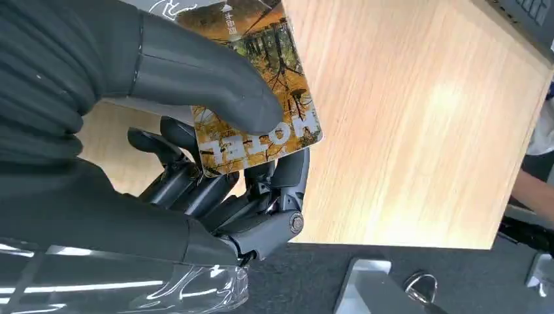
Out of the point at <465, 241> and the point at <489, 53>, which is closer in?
point at <489, 53>
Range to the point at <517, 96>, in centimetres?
37.4
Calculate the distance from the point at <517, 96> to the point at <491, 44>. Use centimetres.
9.8
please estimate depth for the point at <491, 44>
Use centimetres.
32.9
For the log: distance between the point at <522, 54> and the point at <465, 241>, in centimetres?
26.1
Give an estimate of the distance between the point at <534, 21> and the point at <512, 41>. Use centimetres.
2.6
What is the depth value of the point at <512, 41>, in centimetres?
34.2
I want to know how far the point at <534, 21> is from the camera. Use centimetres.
32.1
